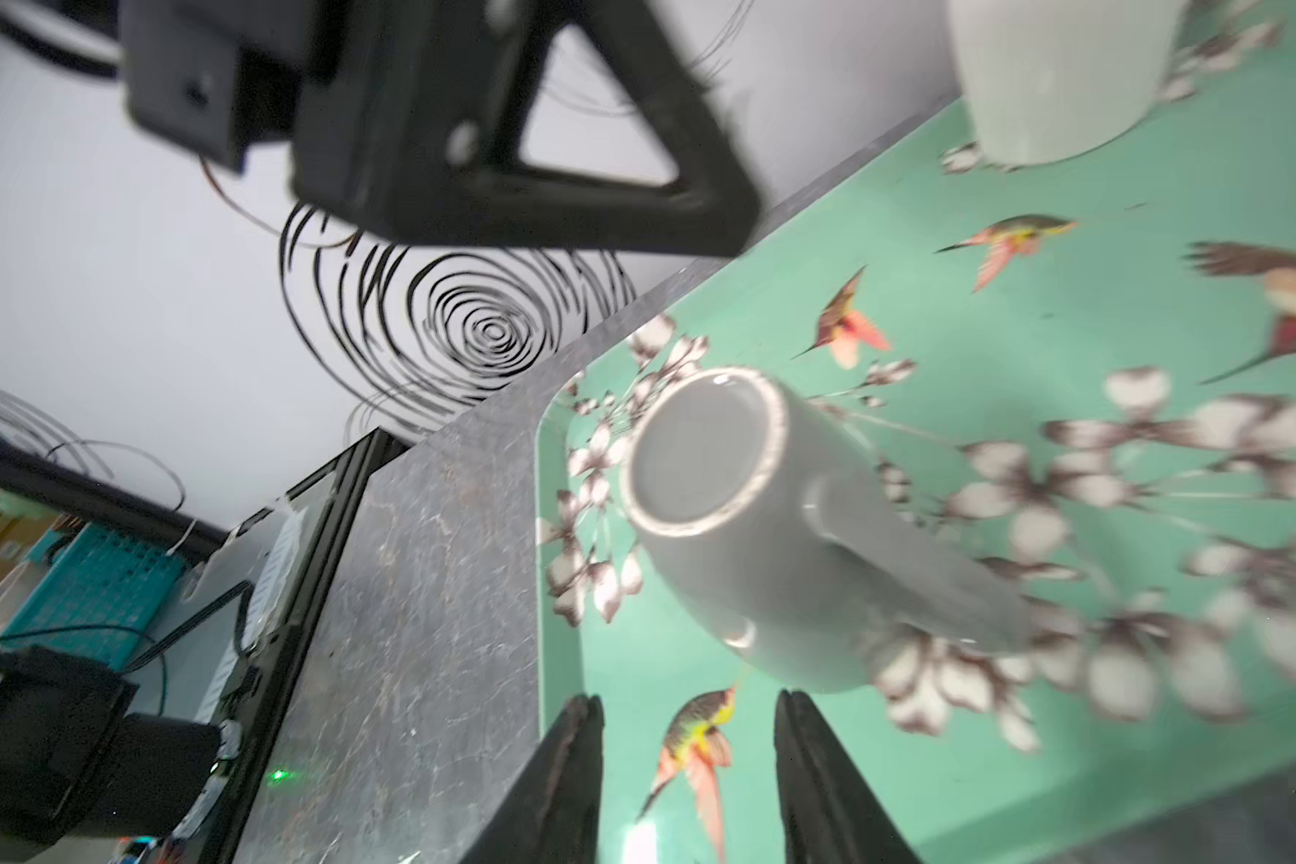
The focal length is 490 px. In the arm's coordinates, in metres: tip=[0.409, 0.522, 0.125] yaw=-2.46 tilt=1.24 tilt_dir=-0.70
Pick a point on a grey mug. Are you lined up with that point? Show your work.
Grey mug: at (778, 541)
Where the gripper would land if lowered vertically: (831, 791)
Gap right in the image ≈ 0.019 m, ignoring height (the point only appears left of the landing spot because of the viewpoint)
Gap up in the image ≈ 0.038 m
Image right, in the arm's axes = (cos(yaw), sin(yaw)) = (cos(-2.46), sin(-2.46)) = (-0.777, -0.630)
Image up, in the arm's axes = (-sin(yaw), cos(yaw)) = (0.630, -0.777)
Move = gap right × image right + gap up × image up = 0.019 × (-0.777, -0.630) + 0.038 × (0.630, -0.777) = (0.009, -0.041) m
Goal = tip + move = (0.409, 0.522) + (0.009, -0.041) = (0.418, 0.481) m
Distance to move = √(0.009² + (-0.041)²) = 0.042 m
Lined up (within 0.02 m)? 0.042 ≥ 0.02, so no
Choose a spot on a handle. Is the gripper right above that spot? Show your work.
Handle: at (948, 595)
Where the gripper would land if lowered vertically: (831, 791)
Gap right in the image ≈ 0.052 m
Gap up in the image ≈ 0.030 m
Image right, in the arm's axes = (cos(yaw), sin(yaw)) = (cos(-2.46), sin(-2.46)) = (-0.777, -0.630)
Image up, in the arm's axes = (-sin(yaw), cos(yaw)) = (0.630, -0.777)
Move = gap right × image right + gap up × image up = 0.052 × (-0.777, -0.630) + 0.030 × (0.630, -0.777) = (-0.022, -0.056) m
Goal = tip + move = (0.409, 0.522) + (-0.022, -0.056) = (0.387, 0.466) m
Distance to move = √((-0.022)² + (-0.056)²) = 0.060 m
Lined up (within 0.02 m)? 0.060 ≥ 0.02, so no
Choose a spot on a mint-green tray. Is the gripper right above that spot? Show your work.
Mint-green tray: at (1266, 162)
Where the gripper would land if lowered vertically: (831, 791)
Gap right in the image ≈ 0.223 m
Gap up in the image ≈ 0.187 m
Image right, in the arm's axes = (cos(yaw), sin(yaw)) = (cos(-2.46), sin(-2.46)) = (-0.777, -0.630)
Image up, in the arm's axes = (-sin(yaw), cos(yaw)) = (0.630, -0.777)
Move = gap right × image right + gap up × image up = 0.223 × (-0.777, -0.630) + 0.187 × (0.630, -0.777) = (-0.055, -0.286) m
Goal = tip + move = (0.409, 0.522) + (-0.055, -0.286) = (0.354, 0.236) m
Distance to move = √((-0.055)² + (-0.286)²) = 0.291 m
Lined up (within 0.02 m)? 0.291 ≥ 0.02, so no
